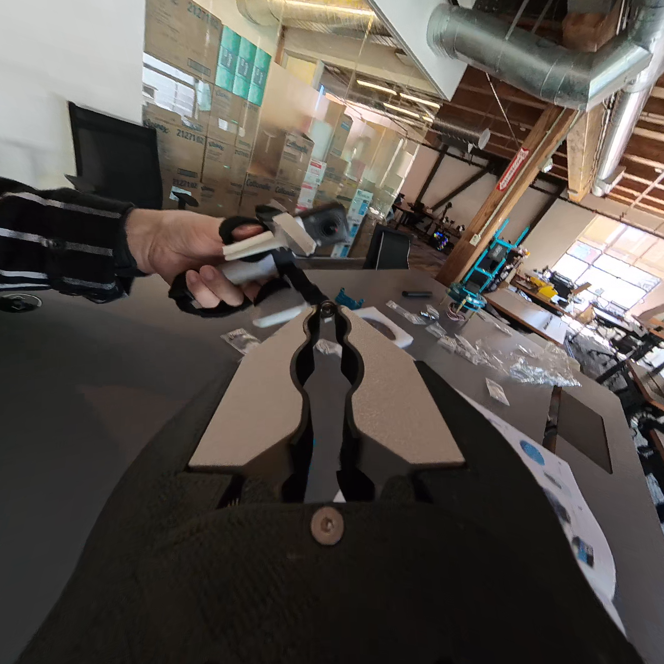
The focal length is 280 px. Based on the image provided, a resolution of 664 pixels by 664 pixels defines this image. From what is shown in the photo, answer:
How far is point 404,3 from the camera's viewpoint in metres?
2.510

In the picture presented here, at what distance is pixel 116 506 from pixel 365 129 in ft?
12.951

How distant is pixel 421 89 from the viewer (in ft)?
11.178

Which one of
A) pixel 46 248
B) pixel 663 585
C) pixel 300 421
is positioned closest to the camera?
pixel 300 421

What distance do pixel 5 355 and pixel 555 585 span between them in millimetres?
387

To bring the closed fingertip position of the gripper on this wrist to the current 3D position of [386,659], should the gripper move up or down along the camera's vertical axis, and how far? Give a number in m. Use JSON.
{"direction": "down", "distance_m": 0.057}

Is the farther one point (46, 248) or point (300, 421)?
point (46, 248)

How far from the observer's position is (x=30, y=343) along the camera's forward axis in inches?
10.51

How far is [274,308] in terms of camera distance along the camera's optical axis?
23.3 cm

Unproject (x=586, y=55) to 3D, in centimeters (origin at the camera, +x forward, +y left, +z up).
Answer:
(222.0, -203.0, 220.1)

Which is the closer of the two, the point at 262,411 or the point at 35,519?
the point at 262,411

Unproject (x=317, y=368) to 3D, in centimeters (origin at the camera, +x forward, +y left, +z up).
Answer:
(40.0, 2.1, -5.2)

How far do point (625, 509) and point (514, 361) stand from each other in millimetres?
321

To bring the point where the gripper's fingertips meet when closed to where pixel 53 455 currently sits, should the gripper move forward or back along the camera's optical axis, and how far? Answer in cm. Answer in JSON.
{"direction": "forward", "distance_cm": 5.3}

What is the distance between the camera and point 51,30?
1363mm

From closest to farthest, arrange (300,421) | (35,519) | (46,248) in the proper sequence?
(300,421), (35,519), (46,248)

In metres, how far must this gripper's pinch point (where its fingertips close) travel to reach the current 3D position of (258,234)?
0.100

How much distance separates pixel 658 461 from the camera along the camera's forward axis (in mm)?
1635

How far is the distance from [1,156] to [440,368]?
242.3 centimetres

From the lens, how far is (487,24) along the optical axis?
254.7 centimetres

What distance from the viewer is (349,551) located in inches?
1.85

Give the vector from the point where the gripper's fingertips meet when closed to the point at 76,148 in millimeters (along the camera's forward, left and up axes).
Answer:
(1422, 1442, 1026)

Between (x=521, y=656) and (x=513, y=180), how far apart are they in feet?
14.215

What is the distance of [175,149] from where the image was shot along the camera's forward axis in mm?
2083

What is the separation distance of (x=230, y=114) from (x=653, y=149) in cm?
622.7

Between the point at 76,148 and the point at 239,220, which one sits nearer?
the point at 239,220

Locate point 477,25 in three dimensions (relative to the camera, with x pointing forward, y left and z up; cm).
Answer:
(258.5, -134.9, 284.1)
